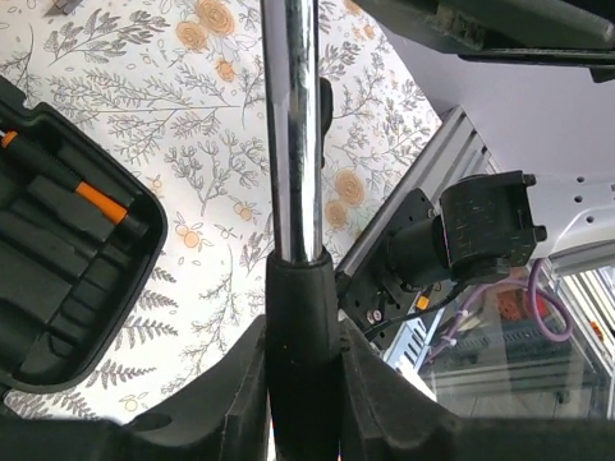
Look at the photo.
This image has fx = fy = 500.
the slim orange-and-black driver seen at column 73, row 185 depth from viewpoint	30.3 cm
camera-to-spot at pixel column 95, row 330 distance	29.1 cm
camera distance the spot at pixel column 462, row 73 minus the spot at pixel column 42, row 250	41.6 cm
farther from viewpoint the spot at pixel column 404, row 113 vs the spot at pixel column 380, row 219	the spot at pixel column 404, row 113
camera range to the spot at pixel column 119, row 128	36.5 cm
